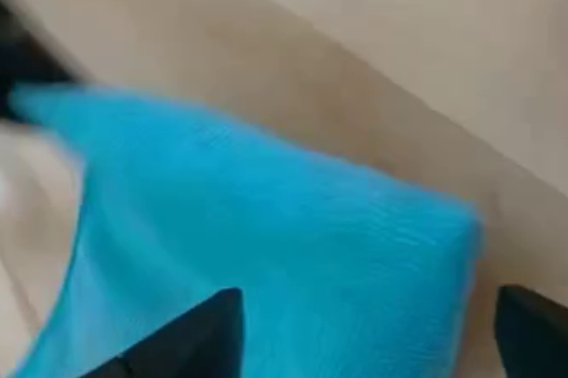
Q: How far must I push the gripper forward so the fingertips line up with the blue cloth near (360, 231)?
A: 3.9 centimetres
